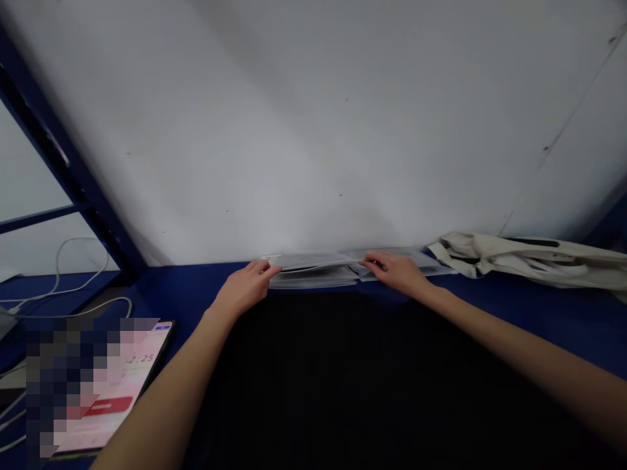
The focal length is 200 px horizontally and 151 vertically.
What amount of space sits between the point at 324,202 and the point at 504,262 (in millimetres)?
363

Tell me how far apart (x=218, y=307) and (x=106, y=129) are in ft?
1.43

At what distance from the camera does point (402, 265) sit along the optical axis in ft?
1.16

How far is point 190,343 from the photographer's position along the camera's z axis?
0.731 ft

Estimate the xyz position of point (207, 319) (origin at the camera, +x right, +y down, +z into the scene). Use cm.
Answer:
(-14.3, 15.2, 25.4)

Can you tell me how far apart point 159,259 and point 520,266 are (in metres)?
0.76

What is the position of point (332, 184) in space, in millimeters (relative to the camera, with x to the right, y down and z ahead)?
(36, -140, 431)

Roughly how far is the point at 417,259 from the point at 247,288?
0.39 meters

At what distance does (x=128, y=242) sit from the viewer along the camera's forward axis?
400 mm

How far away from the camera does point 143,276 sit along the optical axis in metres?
0.43

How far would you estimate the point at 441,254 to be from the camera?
0.54 metres

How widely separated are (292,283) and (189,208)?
0.30m

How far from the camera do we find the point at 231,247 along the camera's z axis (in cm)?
47.4

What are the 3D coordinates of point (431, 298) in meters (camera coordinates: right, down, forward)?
(0.165, 0.120, 0.334)

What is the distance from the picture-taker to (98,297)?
1.183 ft

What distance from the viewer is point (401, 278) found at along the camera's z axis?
35.1 centimetres

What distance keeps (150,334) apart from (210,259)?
0.25m

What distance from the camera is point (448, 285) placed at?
473 millimetres
